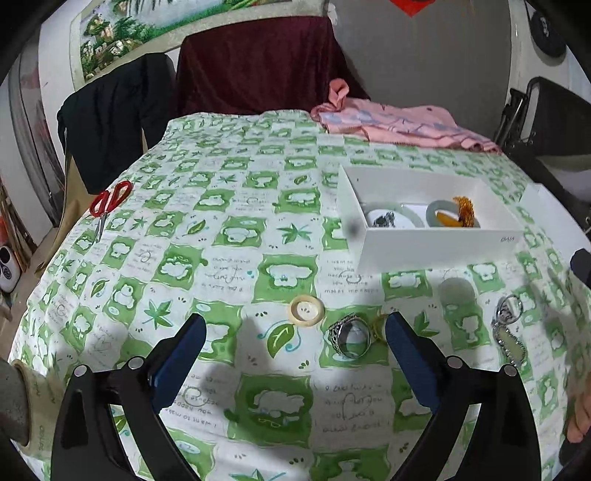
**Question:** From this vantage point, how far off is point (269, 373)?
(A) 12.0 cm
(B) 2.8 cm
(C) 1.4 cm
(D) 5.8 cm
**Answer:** (A)

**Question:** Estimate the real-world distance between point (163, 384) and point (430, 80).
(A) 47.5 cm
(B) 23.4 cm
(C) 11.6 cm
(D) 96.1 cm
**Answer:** (D)

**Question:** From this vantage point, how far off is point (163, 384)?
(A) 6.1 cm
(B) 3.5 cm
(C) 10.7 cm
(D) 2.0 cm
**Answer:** (A)

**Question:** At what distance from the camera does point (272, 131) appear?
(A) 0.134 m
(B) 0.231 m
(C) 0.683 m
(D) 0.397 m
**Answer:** (D)

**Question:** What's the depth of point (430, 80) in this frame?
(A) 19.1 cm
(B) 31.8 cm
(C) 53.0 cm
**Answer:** (C)

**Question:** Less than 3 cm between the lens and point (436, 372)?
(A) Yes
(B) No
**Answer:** (B)

